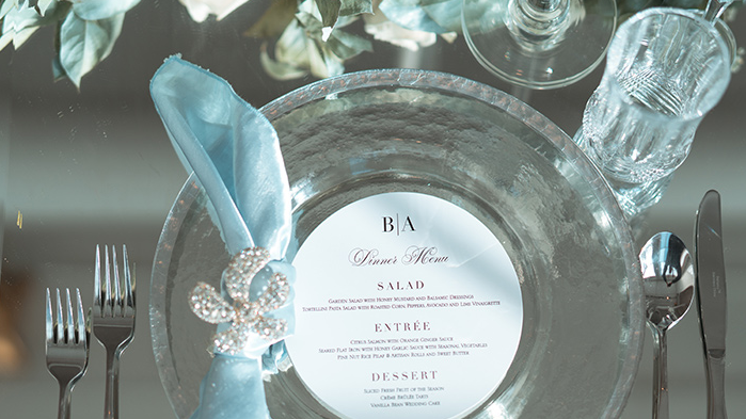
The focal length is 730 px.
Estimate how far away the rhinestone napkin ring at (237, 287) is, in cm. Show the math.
Edges: (203, 320), (286, 275)
Physical size ~ 6.4 cm
Size in the image = sqrt((286 - 203)**2 + (320 - 275)**2) = 94 px
Distance = focal length * physical size / size in the image = 730 * 6.4 / 94 = 49.7 cm
